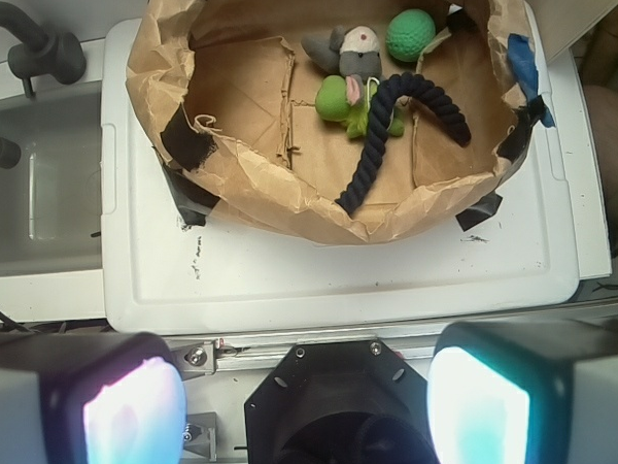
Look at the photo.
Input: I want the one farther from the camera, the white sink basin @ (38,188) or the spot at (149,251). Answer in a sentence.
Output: My answer is the white sink basin @ (38,188).
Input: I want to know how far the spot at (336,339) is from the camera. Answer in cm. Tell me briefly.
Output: Estimated at 28.2cm.
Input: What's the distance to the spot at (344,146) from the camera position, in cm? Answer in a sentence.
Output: It's 29.3cm away.
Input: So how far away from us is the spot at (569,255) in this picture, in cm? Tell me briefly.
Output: Estimated at 29.3cm.
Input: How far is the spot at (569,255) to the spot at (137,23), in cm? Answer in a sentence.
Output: It comes to 45.3cm.
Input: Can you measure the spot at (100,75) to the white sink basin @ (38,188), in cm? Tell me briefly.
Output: roughly 15.4cm
